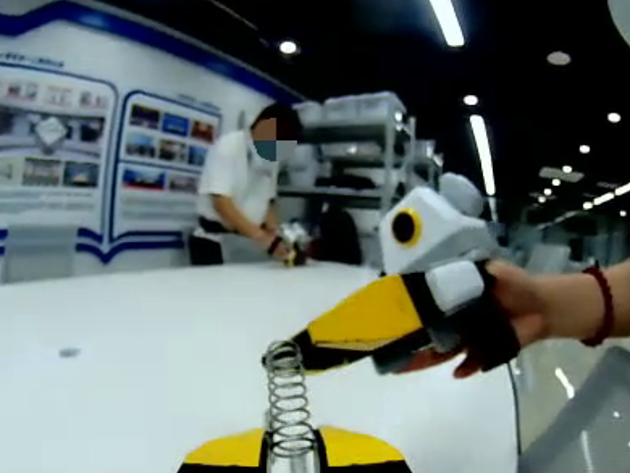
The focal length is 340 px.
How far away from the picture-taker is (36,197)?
157.1 centimetres

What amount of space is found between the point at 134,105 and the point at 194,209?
1009 millimetres

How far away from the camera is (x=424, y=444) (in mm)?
313

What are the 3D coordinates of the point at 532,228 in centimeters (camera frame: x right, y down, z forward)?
(377.6, -22.4, 508.9)

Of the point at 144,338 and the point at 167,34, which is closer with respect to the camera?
the point at 144,338

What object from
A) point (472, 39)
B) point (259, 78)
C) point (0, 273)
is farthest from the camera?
point (259, 78)

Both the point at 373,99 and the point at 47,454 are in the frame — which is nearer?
the point at 47,454

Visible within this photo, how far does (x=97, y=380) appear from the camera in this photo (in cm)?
35.6

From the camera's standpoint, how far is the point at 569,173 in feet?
15.753

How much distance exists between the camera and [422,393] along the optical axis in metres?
0.442

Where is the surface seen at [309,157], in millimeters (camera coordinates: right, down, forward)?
(-44, -727, 3087)

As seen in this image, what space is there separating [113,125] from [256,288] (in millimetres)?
1773

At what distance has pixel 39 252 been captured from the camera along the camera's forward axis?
131.7 centimetres

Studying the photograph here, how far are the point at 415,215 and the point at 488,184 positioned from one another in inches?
249.81

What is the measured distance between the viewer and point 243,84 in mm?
3052

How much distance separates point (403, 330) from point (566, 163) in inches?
250.43

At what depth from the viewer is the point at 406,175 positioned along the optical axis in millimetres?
3444
